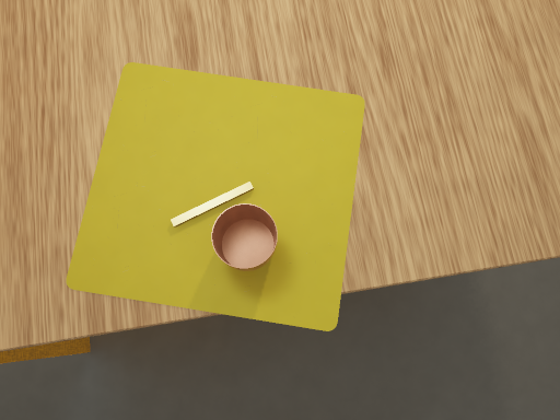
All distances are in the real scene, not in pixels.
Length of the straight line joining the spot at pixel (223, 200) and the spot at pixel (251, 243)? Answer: 81 millimeters
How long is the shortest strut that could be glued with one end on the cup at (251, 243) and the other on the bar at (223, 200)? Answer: 34 millimeters
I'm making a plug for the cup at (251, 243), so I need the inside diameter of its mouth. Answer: 91 millimeters
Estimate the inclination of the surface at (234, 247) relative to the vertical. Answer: 90°
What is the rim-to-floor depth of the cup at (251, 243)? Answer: 72 millimeters
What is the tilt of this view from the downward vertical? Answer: 14°
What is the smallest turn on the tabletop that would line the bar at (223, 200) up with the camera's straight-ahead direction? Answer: 63°
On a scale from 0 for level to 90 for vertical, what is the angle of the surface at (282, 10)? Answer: 0°
